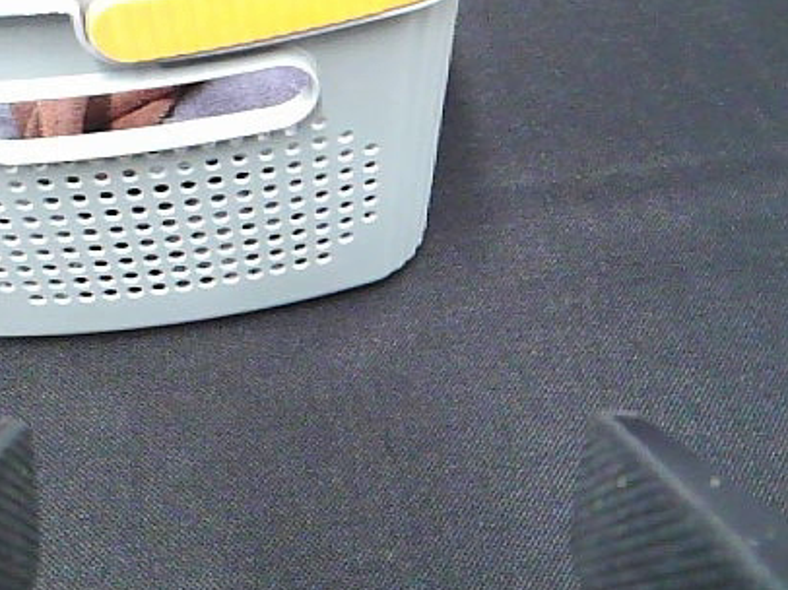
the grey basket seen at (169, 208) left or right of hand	Left.
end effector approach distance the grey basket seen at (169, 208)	25.0 centimetres.
